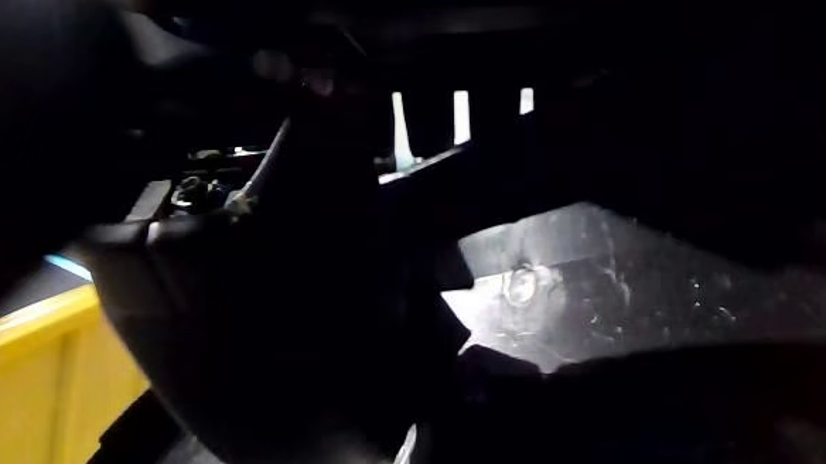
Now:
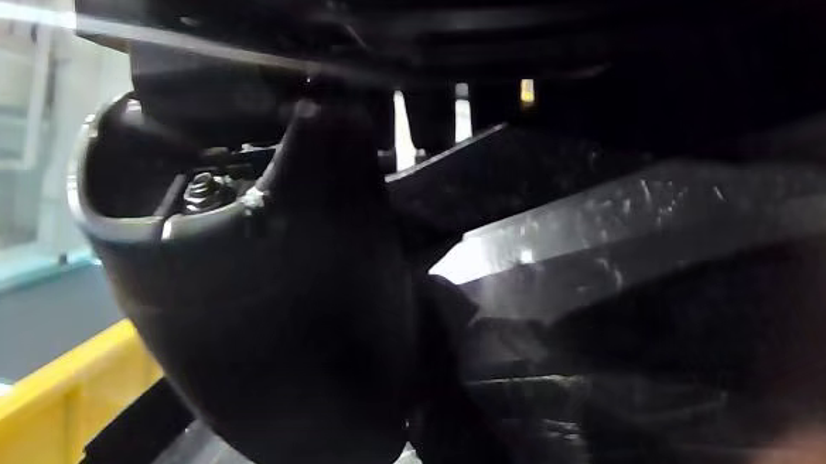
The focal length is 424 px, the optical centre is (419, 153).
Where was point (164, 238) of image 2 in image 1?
moved
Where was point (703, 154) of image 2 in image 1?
moved
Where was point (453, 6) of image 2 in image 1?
on the gripper
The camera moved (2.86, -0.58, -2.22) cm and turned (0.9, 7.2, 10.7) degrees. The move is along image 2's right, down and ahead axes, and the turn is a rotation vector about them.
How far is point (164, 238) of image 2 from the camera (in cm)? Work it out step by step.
Match in image 1: it moved, so can't triangulate
Depth by eye ≈ 6.0 cm
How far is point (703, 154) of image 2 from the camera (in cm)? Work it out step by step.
Match in image 1: it moved, so can't triangulate
Depth by eye ≈ 7.0 cm
